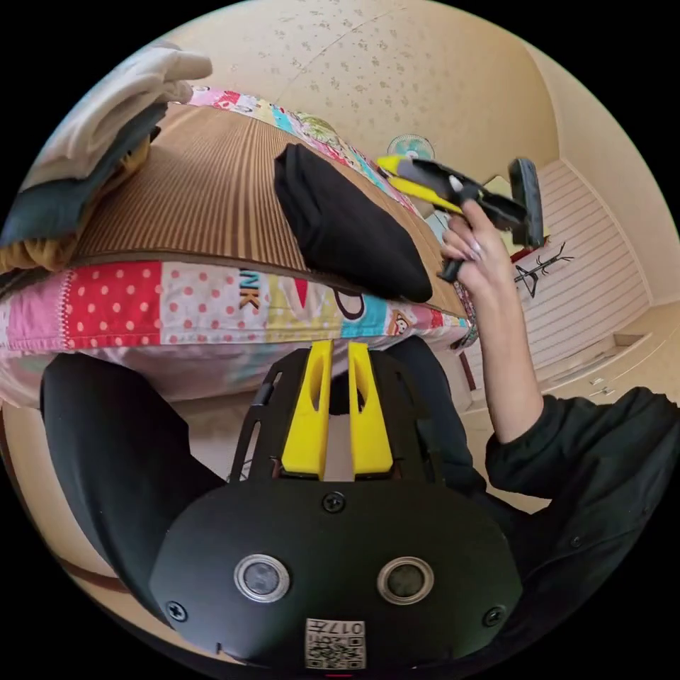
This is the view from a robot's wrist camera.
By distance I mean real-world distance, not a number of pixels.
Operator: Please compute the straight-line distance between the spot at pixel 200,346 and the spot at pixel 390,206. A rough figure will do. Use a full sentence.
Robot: The real-world distance between the spot at pixel 200,346 and the spot at pixel 390,206 is approximately 42 inches.
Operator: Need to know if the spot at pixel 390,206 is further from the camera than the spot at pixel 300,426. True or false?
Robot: True
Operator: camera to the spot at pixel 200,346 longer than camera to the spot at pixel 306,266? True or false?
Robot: False
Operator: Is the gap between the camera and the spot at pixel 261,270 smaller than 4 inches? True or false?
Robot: False
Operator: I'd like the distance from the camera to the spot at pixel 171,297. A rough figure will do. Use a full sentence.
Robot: In this image, the depth of the spot at pixel 171,297 is roughly 6 inches.
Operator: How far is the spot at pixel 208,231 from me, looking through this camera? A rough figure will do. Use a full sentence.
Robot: From the viewpoint of this photo, the spot at pixel 208,231 is 8 inches away.
